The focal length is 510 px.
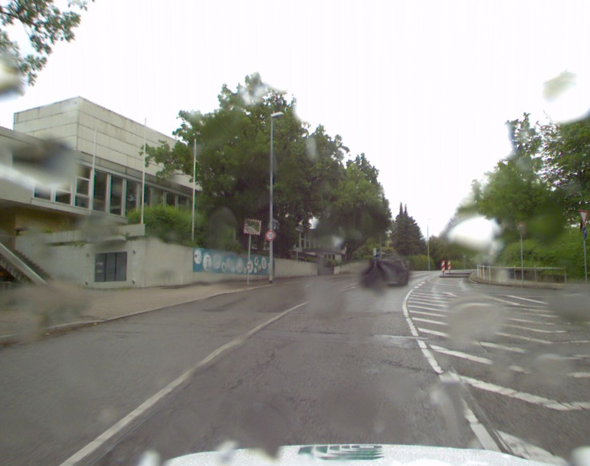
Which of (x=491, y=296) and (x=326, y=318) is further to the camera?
(x=491, y=296)

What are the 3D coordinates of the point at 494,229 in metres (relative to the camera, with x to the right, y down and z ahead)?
(17.47, -0.27, 43.43)

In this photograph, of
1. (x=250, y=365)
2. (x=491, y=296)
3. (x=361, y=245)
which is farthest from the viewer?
(x=361, y=245)

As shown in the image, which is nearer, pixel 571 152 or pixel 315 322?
pixel 315 322

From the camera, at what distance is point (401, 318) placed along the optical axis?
39.5 ft

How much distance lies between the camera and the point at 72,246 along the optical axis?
29.3m

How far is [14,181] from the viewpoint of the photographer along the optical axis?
1255 inches

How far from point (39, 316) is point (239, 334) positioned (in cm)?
613

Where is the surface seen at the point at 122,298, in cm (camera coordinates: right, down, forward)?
(-637, 247, 1981)

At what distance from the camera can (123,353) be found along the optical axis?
8.44 m

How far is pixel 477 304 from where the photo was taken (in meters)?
15.5

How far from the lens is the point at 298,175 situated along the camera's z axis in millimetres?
34780

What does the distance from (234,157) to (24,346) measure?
86.7ft

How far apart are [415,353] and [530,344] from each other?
6.69ft

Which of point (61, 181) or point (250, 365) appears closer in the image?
point (250, 365)

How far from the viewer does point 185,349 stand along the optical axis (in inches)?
343

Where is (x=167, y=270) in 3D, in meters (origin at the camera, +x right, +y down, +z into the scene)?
(-6.84, 2.04, 28.67)

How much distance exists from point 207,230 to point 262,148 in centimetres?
669

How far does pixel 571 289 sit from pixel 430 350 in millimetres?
15966

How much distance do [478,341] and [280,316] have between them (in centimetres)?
596

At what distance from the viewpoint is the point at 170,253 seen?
95.1 feet

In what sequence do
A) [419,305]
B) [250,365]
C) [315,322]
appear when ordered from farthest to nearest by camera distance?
[419,305]
[315,322]
[250,365]

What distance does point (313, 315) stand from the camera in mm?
13614
